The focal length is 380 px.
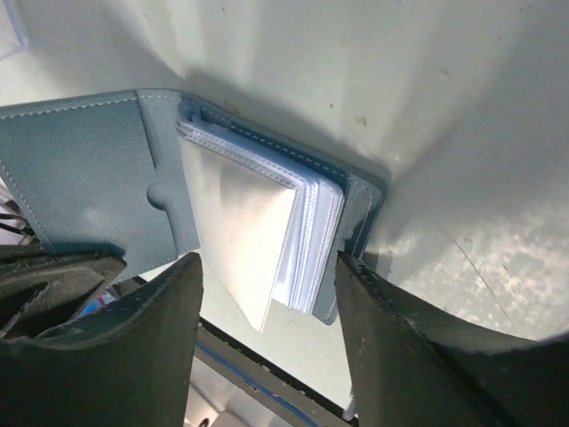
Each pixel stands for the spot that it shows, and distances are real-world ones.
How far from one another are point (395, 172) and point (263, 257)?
6.8 cm

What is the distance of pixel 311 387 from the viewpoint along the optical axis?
30.1 centimetres

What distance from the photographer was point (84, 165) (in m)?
0.158

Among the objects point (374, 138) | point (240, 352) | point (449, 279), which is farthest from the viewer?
point (240, 352)

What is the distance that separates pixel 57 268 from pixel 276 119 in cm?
12.8

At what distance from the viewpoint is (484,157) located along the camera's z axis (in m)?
0.097

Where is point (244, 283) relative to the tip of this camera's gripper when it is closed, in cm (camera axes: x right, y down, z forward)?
(-1.3, 1.5, 3.2)

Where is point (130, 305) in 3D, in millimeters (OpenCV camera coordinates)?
(-37, 22, 89)

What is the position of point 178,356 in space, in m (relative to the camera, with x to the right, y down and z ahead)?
(-0.029, 0.039, 0.104)

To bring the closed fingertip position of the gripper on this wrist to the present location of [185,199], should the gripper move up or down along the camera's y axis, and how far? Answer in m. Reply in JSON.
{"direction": "up", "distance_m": 0.024}

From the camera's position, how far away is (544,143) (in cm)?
8.7

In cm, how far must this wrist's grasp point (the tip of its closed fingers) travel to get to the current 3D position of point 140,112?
7.8

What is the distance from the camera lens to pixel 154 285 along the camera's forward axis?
0.104 metres

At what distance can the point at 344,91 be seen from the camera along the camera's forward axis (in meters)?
0.106

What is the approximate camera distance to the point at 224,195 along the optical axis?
0.493 feet

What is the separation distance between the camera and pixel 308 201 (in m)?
0.131

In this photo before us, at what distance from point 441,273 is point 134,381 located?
4.08 inches

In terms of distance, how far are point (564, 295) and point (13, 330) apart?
22.3cm

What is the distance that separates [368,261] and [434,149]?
0.060m

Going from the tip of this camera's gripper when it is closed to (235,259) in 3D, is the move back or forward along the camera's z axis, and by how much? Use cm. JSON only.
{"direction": "forward", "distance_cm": 2.6}

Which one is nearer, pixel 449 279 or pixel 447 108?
pixel 447 108

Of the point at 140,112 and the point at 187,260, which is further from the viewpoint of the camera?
the point at 140,112

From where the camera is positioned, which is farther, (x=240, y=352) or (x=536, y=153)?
(x=240, y=352)

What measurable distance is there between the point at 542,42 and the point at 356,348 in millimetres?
86

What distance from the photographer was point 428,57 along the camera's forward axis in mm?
88

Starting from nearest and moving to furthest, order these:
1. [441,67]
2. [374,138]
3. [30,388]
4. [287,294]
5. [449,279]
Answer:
[30,388] → [441,67] → [374,138] → [449,279] → [287,294]

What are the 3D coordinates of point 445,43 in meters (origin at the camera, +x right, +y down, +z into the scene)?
(0.035, -0.037, 0.084)
